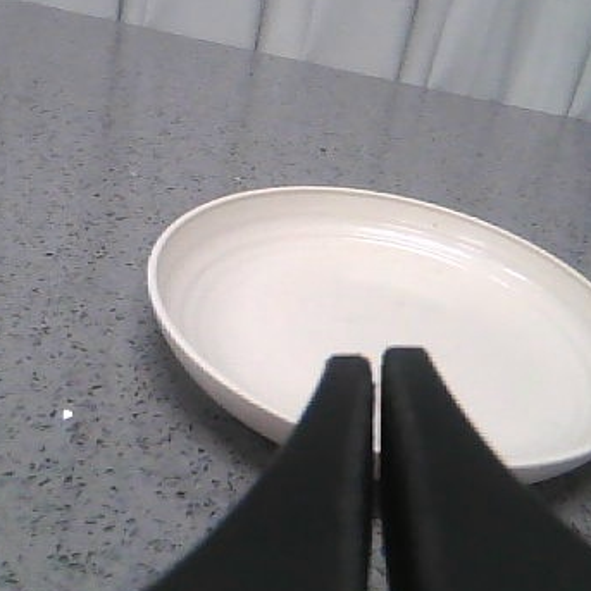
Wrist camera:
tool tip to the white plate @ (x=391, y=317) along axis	21.5 cm
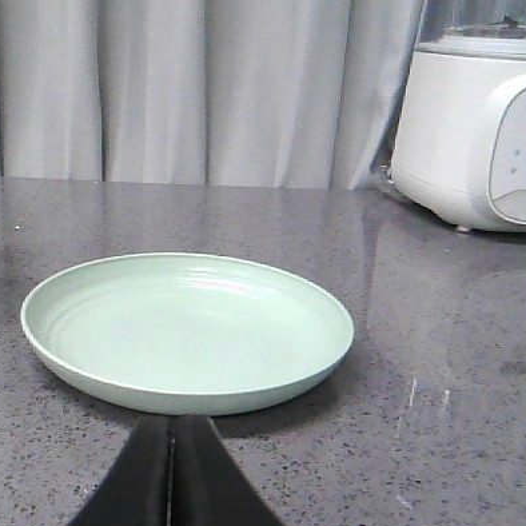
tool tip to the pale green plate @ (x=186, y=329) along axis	28.9 cm
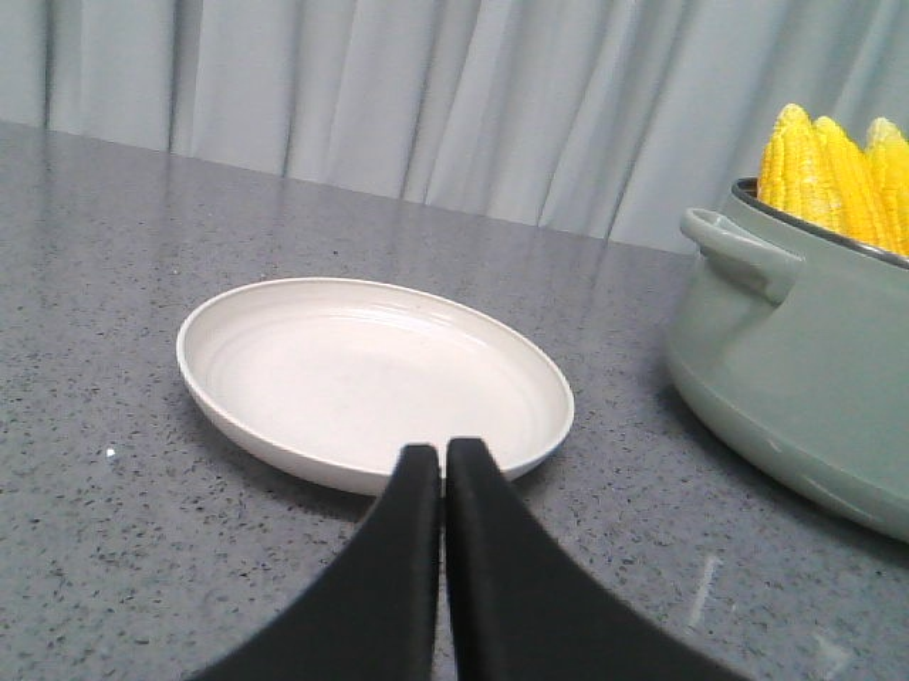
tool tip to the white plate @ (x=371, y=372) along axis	23.9 cm
